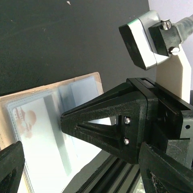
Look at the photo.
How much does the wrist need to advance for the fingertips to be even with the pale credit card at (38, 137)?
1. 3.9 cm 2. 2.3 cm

1. 3.9 cm

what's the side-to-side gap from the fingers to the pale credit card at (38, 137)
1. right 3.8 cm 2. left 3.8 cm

2. left 3.8 cm

